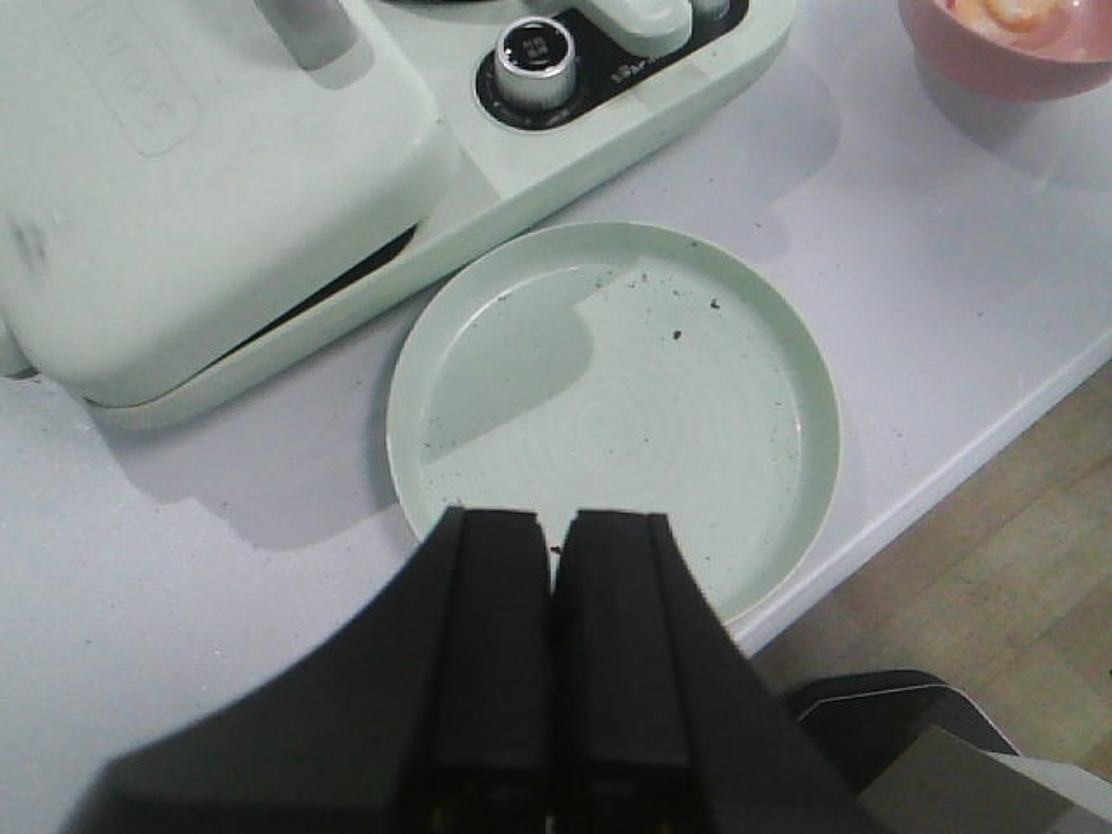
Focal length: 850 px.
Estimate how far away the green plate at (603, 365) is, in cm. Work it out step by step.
True size: about 18.3 cm
Edges: (406, 344), (837, 463)
Apparent size = sqrt((837 - 406)^2 + (463 - 344)^2) = 447 px
Distance from the camera = focal length * true size / apparent size = 850 * 18.3 / 447 = 34.8 cm
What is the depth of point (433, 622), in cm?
8.5
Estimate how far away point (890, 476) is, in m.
0.360
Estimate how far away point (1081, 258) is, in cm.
40.1
